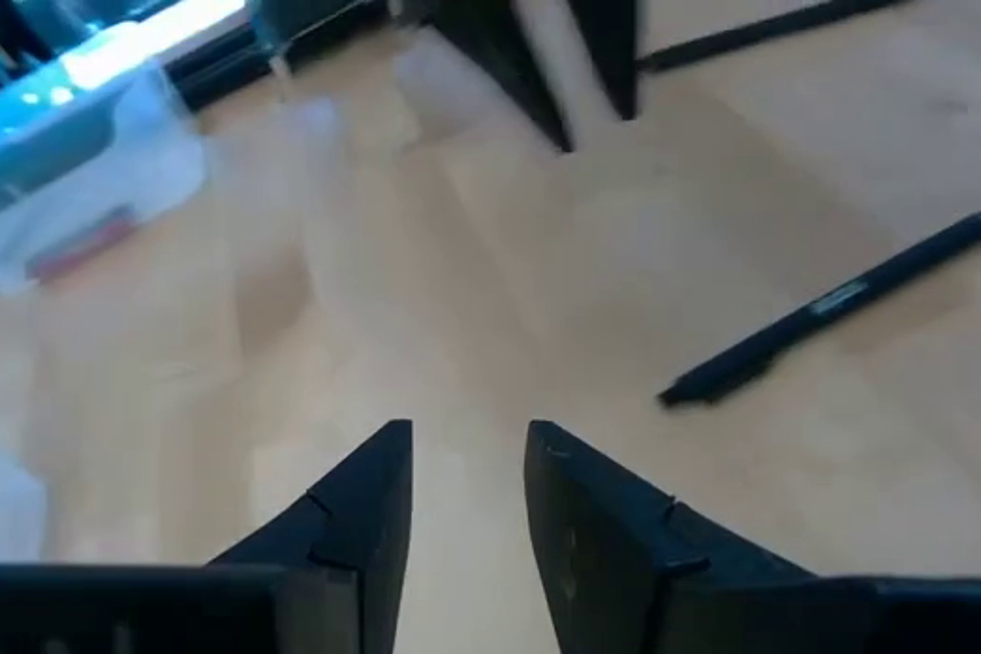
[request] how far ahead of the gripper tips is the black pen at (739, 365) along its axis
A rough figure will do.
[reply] Approx. 118 mm.
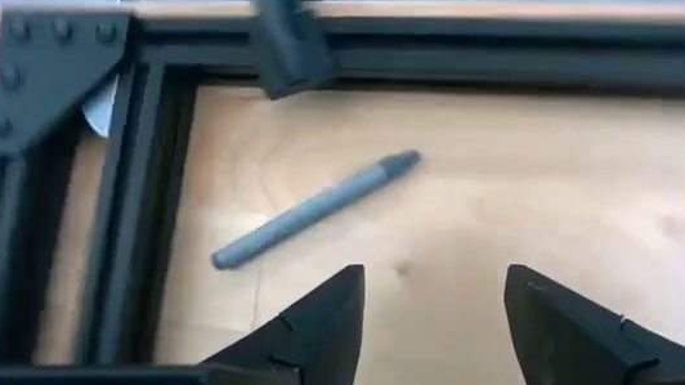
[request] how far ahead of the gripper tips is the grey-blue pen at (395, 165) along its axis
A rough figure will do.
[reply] Approx. 57 mm.
